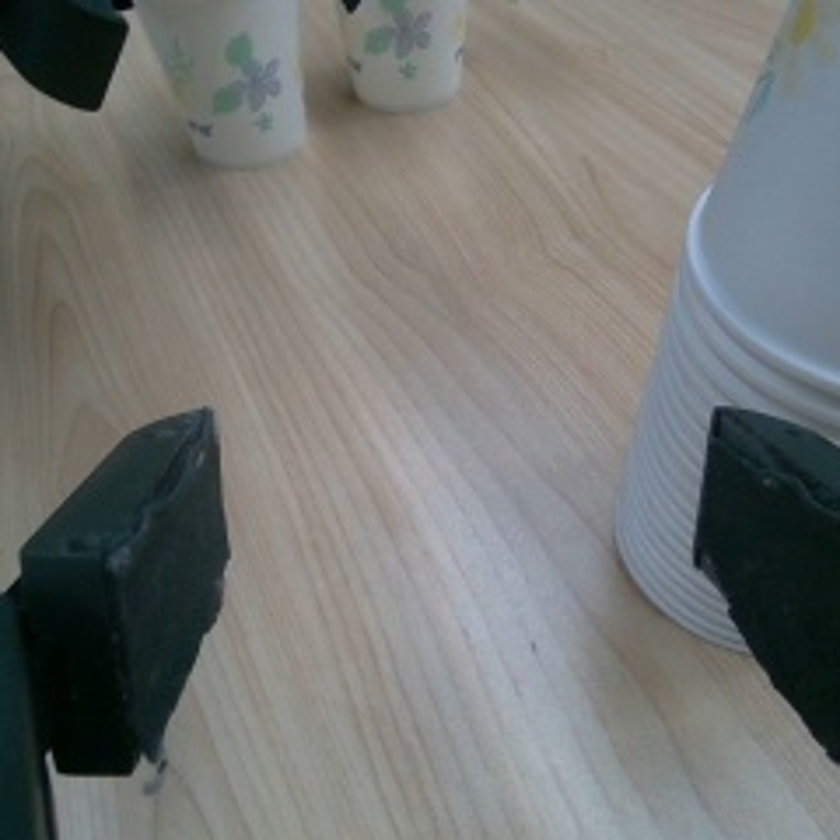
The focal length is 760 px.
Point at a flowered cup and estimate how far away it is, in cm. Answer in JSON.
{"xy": [225, 43], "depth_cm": 30.1}
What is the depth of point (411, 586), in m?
0.207
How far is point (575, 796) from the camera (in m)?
0.171
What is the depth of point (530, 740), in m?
0.179
